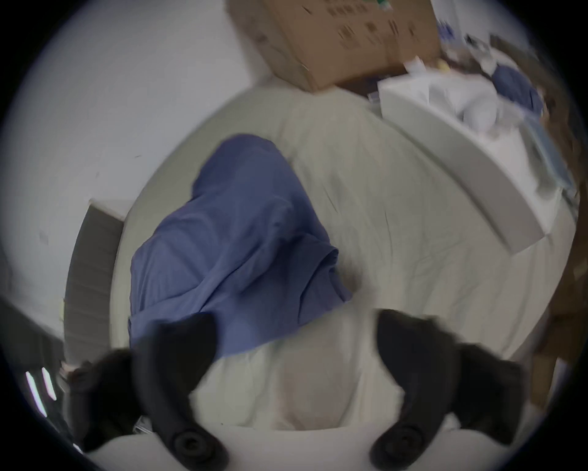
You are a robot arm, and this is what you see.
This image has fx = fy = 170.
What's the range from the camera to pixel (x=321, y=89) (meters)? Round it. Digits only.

0.34

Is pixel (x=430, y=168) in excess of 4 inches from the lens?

Yes.

